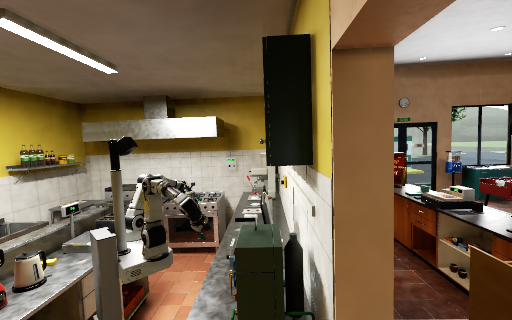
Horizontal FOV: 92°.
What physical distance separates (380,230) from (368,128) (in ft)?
1.15

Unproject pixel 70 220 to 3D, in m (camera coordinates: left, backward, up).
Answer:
(1.743, -2.326, -0.568)

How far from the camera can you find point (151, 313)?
8.944ft

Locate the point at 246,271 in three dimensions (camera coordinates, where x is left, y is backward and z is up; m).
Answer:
(0.044, -1.136, -0.512)

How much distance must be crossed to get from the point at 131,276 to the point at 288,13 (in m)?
1.83

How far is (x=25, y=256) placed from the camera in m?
1.68

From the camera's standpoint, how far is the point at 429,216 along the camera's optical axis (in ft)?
10.97

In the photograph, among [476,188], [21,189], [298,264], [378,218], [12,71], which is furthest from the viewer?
[476,188]

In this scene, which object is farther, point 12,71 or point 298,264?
point 12,71

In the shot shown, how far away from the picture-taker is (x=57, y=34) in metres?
1.86

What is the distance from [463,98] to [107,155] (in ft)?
31.34

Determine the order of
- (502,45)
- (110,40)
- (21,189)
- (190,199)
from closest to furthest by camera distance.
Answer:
1. (190,199)
2. (110,40)
3. (21,189)
4. (502,45)

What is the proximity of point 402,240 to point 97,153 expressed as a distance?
225.09 inches

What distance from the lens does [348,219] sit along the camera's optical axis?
2.783 feet

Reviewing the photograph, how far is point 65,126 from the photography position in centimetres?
437.7

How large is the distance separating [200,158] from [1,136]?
108.58 inches

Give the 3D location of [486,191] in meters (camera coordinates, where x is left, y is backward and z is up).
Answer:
(-4.850, -5.208, -0.663)

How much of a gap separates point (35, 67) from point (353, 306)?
137.01 inches

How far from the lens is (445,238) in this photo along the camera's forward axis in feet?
10.39

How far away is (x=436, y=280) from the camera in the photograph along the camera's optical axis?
3.15 metres

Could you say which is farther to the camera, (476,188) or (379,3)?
(476,188)

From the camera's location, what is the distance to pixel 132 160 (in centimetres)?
479.6
